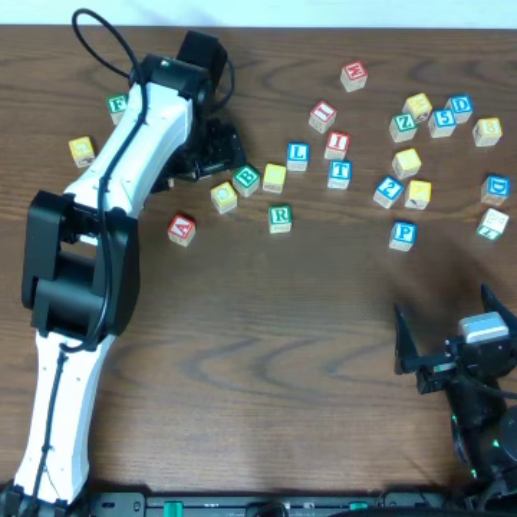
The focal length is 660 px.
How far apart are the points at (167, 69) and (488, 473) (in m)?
0.53
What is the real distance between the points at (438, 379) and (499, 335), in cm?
9.9
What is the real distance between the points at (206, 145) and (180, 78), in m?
0.15
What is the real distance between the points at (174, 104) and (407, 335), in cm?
35.5
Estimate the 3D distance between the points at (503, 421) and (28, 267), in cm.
45.3
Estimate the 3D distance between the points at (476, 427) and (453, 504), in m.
0.10
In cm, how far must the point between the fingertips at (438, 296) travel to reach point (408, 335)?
7.3
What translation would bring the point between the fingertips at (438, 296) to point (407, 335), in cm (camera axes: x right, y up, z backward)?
-4.7, -4.1, 4.0
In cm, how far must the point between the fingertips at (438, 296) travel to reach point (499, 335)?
7.8
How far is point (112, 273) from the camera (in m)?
0.56
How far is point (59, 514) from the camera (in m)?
0.66
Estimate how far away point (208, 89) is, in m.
0.71
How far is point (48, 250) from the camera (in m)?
0.56
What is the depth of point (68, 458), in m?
0.65
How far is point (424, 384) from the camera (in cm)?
71.6
